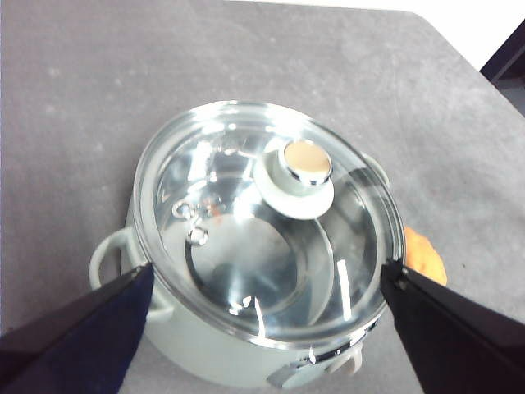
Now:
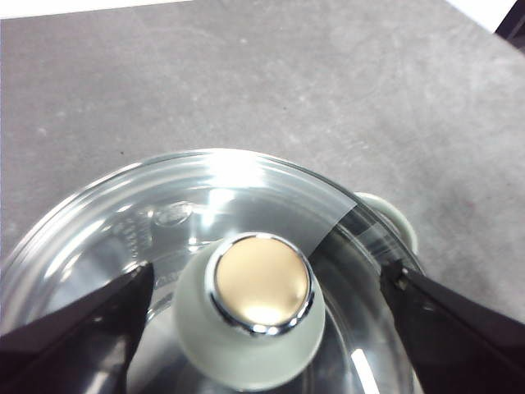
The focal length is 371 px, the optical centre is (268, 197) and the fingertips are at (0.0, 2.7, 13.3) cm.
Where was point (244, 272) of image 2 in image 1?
[298, 158]
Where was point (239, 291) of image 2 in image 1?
[296, 166]
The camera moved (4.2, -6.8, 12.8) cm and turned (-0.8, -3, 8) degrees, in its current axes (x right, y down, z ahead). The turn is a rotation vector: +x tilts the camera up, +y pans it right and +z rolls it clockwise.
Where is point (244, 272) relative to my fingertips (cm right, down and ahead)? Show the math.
In image 1: (298, 158)
Lens distortion: small
Without the rotation = (298, 158) rotated by (0.8, 3, -8) degrees = (312, 147)
Parallax in y = 147 - 272 = -125 px
Pixels from centre = 147 - 197 = -50 px
Depth = (focal length × move down - pixels from centre × move ahead) / parallax = (371 × (-6.8) - (-50) × 12.8) / (-125) = (-2522.8 - (-640)) / (-125) = -1882.8 / (-125) = 15.1 cm
Right of the camera = (x - centre x) × depth / focal length = (244 - 268) × 15.1 / 371 = -1.0 cm
Down from the camera = (y - centre y) × depth / focal length = (272 - 197) × 15.1 / 371 = 3.1 cm
Offset = (right, down, depth) - fingertips = (-1.0, 3.1, 15.1) - (0.0, 2.7, 13.3) = (-1.0, 0.4, 1.8) cm
Between the fingers? maybe
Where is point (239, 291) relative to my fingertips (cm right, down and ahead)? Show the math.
In image 1: (296, 166)
Lens distortion: small
Without the rotation = (296, 166) rotated by (0.8, 3, -8) degrees = (311, 156)
Parallax in y = 156 - 291 = -135 px
Pixels from centre = 156 - 197 = -41 px
Depth = (focal length × move down - pixels from centre × move ahead) / parallax = (371 × (-6.8) - (-41) × 12.8) / (-135) = (-2522.8 - (-524.8)) / (-135) = -1998 / (-135) = 14.8 cm
Right of the camera = (x - centre x) × depth / focal length = (239 - 268) × 14.8 / 371 = -1.2 cm
Down from the camera = (y - centre y) × depth / focal length = (291 - 197) × 14.8 / 371 = 3.7 cm
Offset = (right, down, depth) - fingertips = (-1.2, 3.7, 14.8) - (0.0, 2.7, 13.3) = (-1.2, 1.0, 1.5) cm
Between the fingers? maybe
